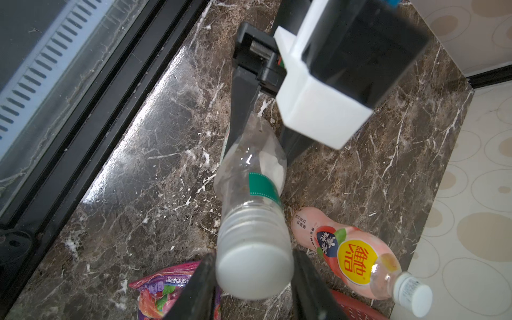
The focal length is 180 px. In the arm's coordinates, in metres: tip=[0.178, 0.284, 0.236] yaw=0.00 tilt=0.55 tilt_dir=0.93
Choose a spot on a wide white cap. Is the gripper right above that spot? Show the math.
Wide white cap: pixel (254, 273)
Going straight down, the gripper lands at: (256, 261)
Offset right in the image ≈ -0.005 m
Offset up in the image ≈ 0.001 m
Image right, in the arm's axes = (cos(yaw), sin(yaw)) = (cos(0.00), sin(0.00)) = (1.000, 0.000)
Image up, in the arm's axes = (-sin(yaw), cos(yaw)) = (0.000, 1.000)
Move = offset right · image right + offset up · image up = -0.005 · (1.000, 0.000) + 0.001 · (0.000, 1.000) = (-0.005, 0.001) m
Goal = tip + move = (0.178, 0.284) + (-0.005, 0.001) = (0.173, 0.285) m
Distance to move = √((-0.005)² + 0.001²) = 0.005 m
Lined up (within 0.02 m)? 0.005 < 0.02, so yes
